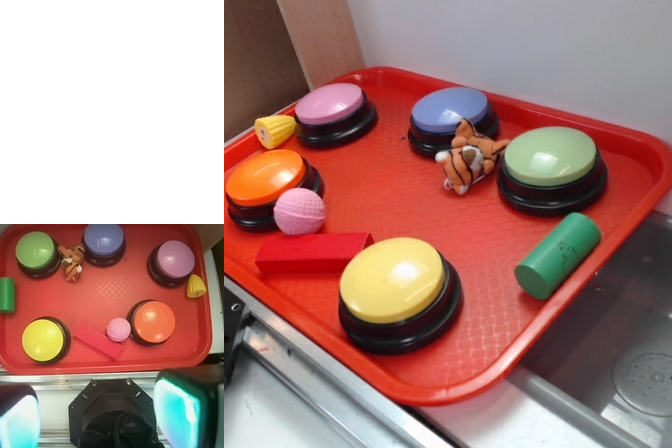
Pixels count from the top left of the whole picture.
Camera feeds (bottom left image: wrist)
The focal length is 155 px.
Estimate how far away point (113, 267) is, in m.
0.29
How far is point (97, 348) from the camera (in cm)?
27.1
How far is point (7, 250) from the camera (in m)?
0.29
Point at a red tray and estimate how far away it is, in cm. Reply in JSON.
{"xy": [96, 363], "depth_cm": 28.0}
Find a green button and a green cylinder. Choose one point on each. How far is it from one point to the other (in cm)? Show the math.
Green button: at (35, 250), depth ≈ 25.7 cm
Green cylinder: at (6, 295), depth ≈ 26.2 cm
Difference across the image ≈ 9.2 cm
Depth difference = 26.2 - 25.7 = 0.5 cm
Straight-line distance = √(difference across the image² + depth difference²) = √(9.2² + 0.5²) = 9.2 cm
